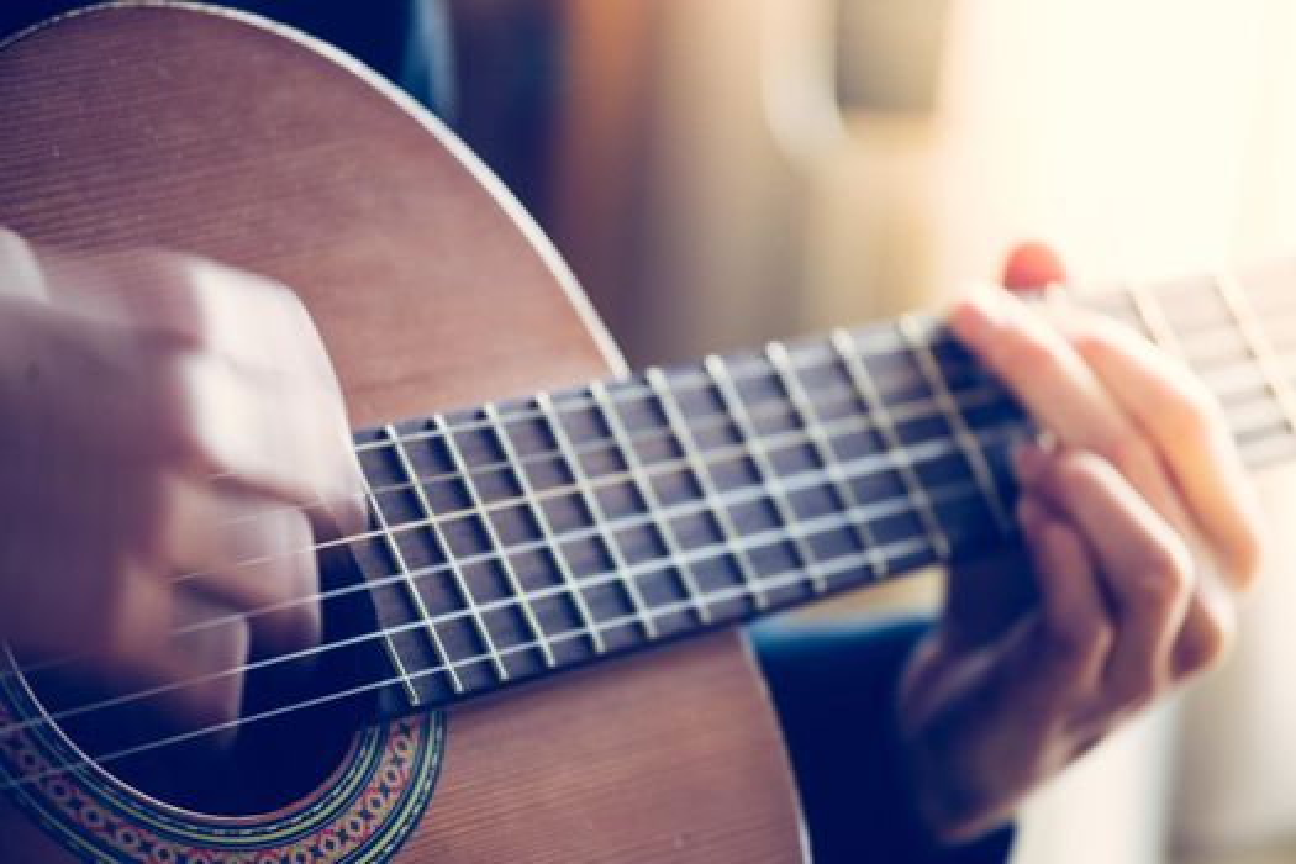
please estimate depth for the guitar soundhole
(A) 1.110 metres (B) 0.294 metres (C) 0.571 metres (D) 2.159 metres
C
